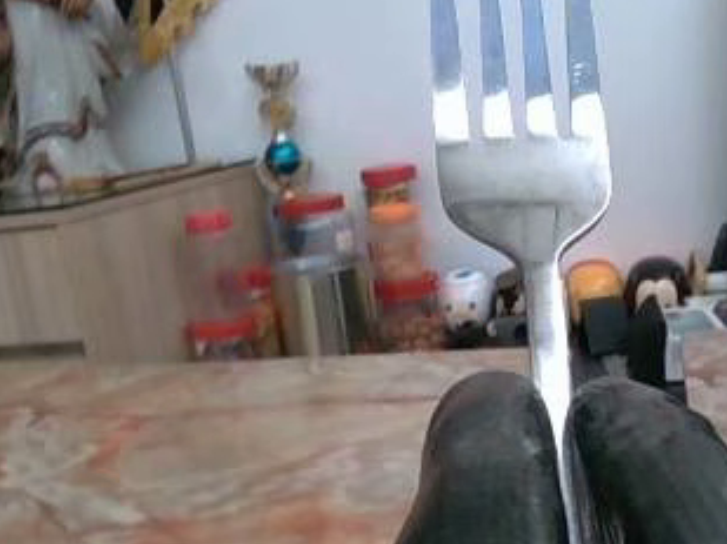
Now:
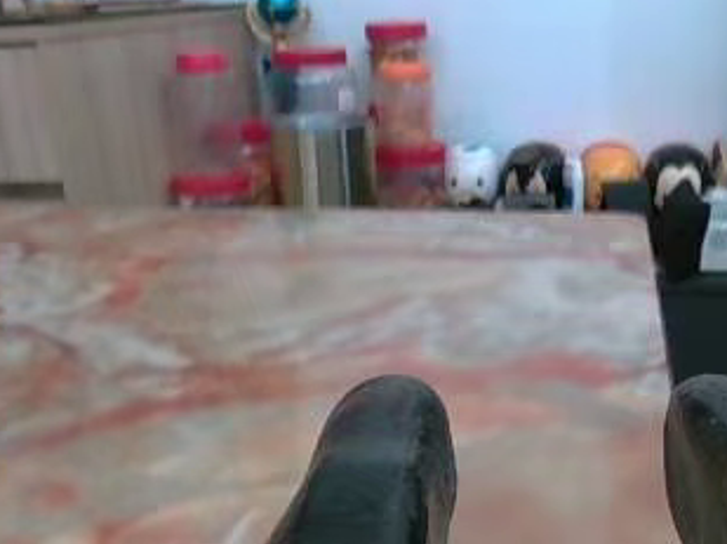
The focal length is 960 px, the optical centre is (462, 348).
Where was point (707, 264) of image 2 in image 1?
[669, 374]
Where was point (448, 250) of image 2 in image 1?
[390, 395]
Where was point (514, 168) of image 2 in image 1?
[500, 292]
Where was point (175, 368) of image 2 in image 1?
[129, 524]
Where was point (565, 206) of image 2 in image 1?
hidden
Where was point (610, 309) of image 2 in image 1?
hidden
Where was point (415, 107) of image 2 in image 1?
[405, 243]
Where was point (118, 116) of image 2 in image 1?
[134, 277]
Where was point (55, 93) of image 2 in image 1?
[74, 265]
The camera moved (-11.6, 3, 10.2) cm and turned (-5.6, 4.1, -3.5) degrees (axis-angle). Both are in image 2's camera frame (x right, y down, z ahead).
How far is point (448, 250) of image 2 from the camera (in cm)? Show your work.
Match in image 1: (390, 395)
Lens distortion: small
Corrected for the turn = (390, 395) rotated by (5.6, -4.1, 3.5) degrees = (321, 294)
Disparity in x = 321 - 448 = -127 px
Pixels from centre = 321 - 462 = -141 px
Depth = (focal length × move right - pixels from centre × move ahead) / disparity = (960 × (-11.6) - (-141) × 10.2) / (-127) = (-11136 - (-1438.2)) / (-127) = -9697.8 / (-127) = 76.4 cm
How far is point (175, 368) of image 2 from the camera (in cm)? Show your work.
Match in image 1: (129, 524)
Lens distortion: small
Corrected for the turn = (129, 524) rotated by (5.6, -4.1, 3.5) degrees = (47, 409)
Disparity in x = 47 - 175 = -128 px
Pixels from centre = 47 - 462 = -415 px
Depth = (focal length × move right - pixels from centre × move ahead) / disparity = (960 × (-11.6) - (-415) × 10.2) / (-128) = (-11136 - (-4233)) / (-128) = -6903 / (-128) = 53.9 cm
